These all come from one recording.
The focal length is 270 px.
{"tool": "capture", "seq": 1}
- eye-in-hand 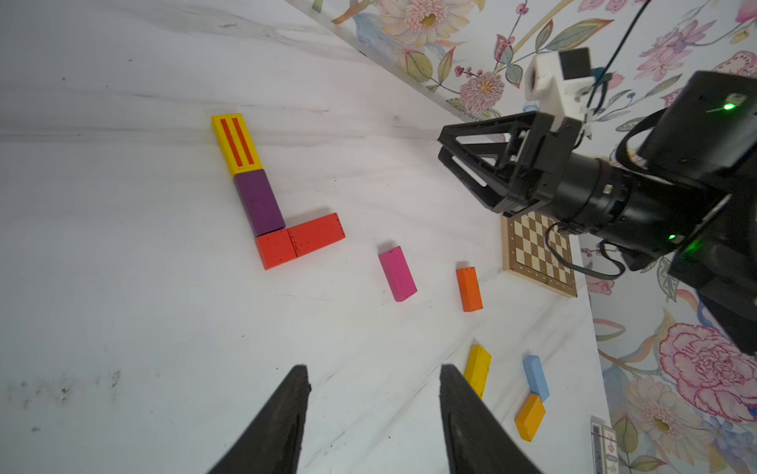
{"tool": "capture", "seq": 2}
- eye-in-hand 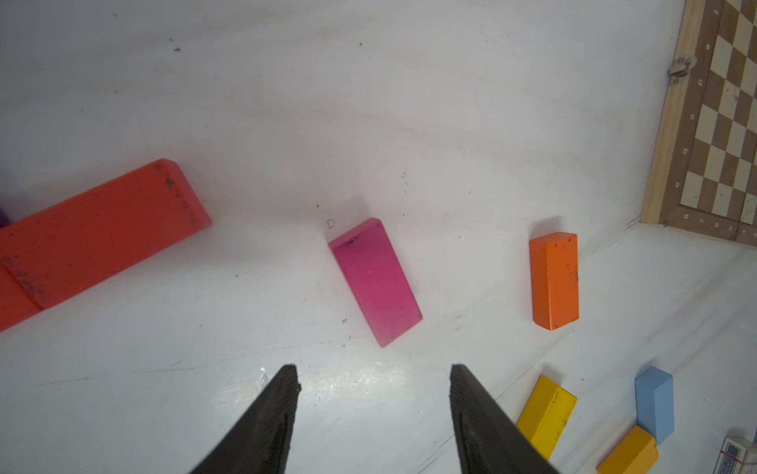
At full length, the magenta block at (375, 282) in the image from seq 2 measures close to 6.1cm.
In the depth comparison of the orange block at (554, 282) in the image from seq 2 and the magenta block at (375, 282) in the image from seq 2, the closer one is the magenta block.
